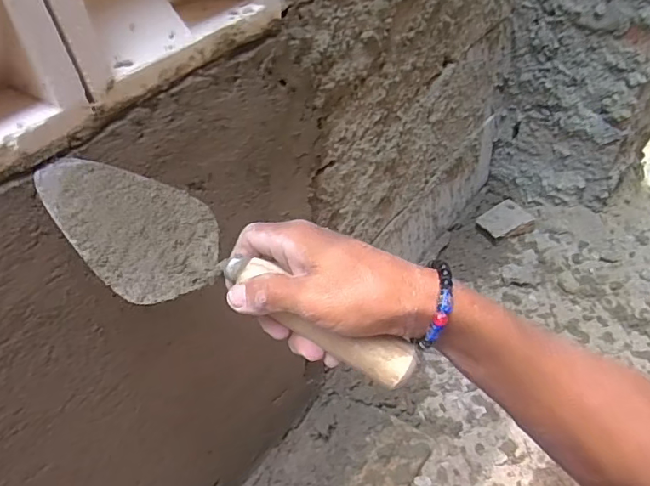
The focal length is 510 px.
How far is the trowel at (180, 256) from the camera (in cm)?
34.1
